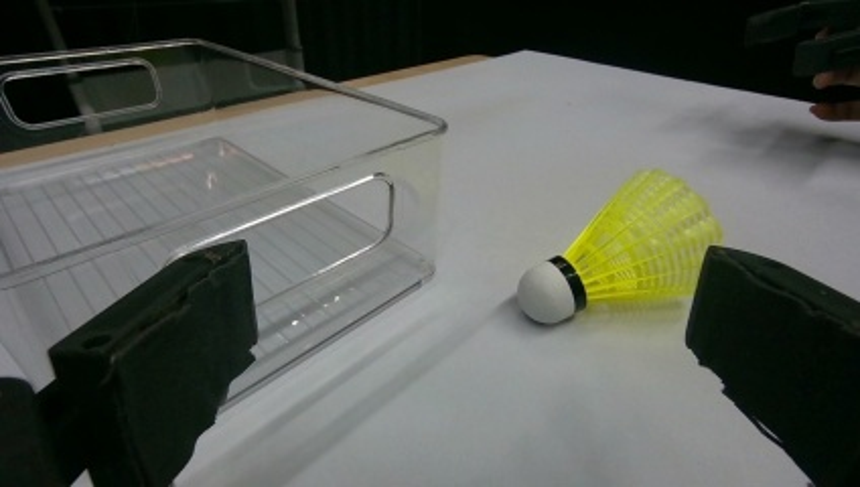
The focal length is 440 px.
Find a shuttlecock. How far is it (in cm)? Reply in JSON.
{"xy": [631, 260], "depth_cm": 18.8}
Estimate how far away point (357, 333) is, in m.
0.190
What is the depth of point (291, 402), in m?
0.161
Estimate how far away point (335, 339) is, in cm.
18.5
